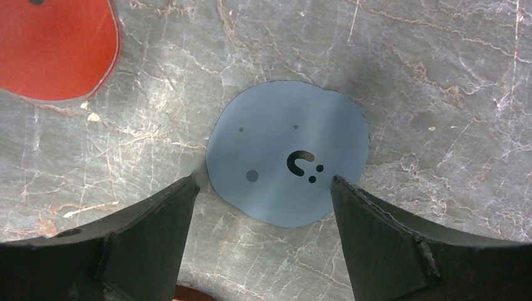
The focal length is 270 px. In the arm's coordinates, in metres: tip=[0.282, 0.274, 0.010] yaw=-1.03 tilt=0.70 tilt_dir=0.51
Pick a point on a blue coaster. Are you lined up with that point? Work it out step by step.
Blue coaster: at (288, 139)
Going straight down, the gripper lands at: (261, 179)
Offset right in the picture ~ 0.015 m
Offset up in the picture ~ 0.023 m
Picture right, in the arm's axes = (cos(yaw), sin(yaw)) = (cos(-1.03), sin(-1.03)) = (0.515, -0.857)
Picture up, in the arm's axes = (-sin(yaw), cos(yaw)) = (0.857, 0.515)
Move = offset right * picture right + offset up * picture up = 0.015 * (0.515, -0.857) + 0.023 * (0.857, 0.515) = (0.027, -0.001) m
New position = tip + move = (0.282, 0.274) + (0.027, -0.001) = (0.309, 0.273) m
Length of the move = sqrt(0.027**2 + (-0.001)**2) = 0.027 m
Lined up (within 0.02 m)? 0.027 >= 0.02, so no
